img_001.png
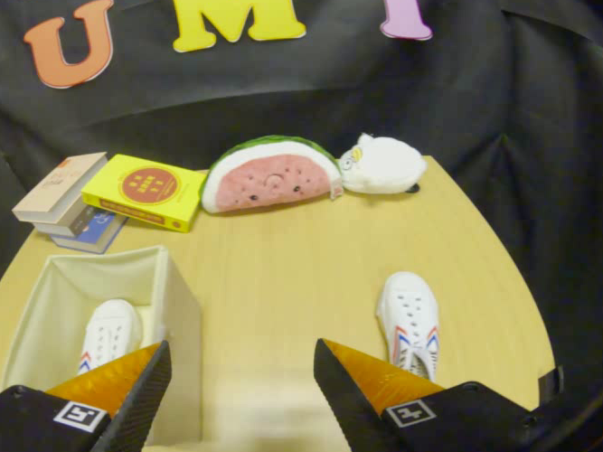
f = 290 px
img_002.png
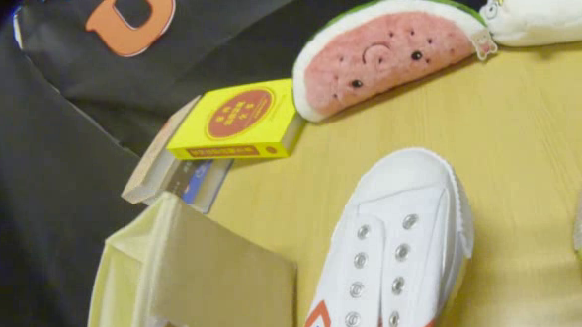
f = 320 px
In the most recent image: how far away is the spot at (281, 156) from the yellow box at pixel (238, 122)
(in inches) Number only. 5
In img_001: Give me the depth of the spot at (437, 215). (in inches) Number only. 23
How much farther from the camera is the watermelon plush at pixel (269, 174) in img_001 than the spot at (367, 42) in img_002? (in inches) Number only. 7
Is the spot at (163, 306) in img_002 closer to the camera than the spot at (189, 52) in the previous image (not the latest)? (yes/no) Yes.
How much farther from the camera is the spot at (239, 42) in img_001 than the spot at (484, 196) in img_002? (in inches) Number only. 14
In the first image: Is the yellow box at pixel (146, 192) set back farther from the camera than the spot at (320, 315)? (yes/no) Yes.
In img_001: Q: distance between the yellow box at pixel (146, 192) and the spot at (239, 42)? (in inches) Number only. 20
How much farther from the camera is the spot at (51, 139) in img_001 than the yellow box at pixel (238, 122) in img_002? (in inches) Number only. 4
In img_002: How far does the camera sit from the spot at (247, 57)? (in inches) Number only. 30
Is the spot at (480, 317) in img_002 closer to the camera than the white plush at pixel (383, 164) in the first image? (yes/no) Yes.
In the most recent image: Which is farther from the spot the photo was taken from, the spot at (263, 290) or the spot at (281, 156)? spot at (281, 156)
